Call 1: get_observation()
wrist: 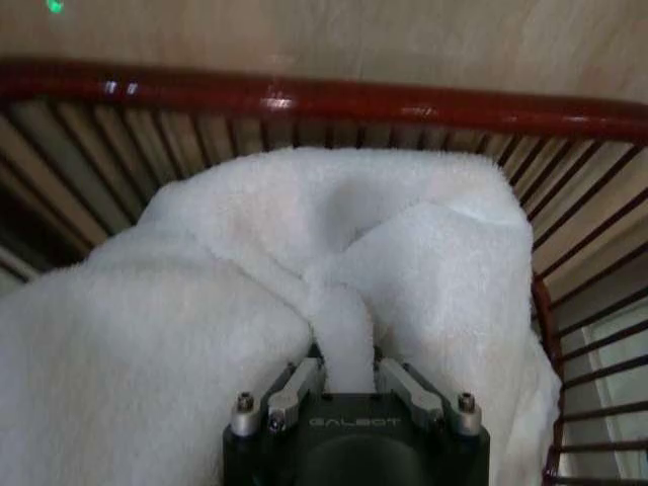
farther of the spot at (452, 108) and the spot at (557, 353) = spot at (557, 353)
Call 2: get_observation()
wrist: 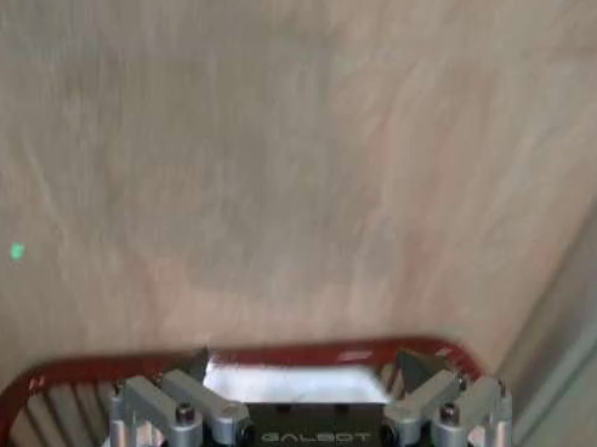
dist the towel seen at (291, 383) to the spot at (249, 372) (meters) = 0.04
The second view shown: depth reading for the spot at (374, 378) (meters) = 0.36
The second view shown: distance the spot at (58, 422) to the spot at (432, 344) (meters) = 0.34
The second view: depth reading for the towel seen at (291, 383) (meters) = 0.34
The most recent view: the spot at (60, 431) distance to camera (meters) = 0.34
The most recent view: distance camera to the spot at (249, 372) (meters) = 0.34
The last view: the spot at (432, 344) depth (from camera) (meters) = 0.37
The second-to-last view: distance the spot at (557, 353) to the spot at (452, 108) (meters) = 0.24
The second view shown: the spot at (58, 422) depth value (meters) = 0.34
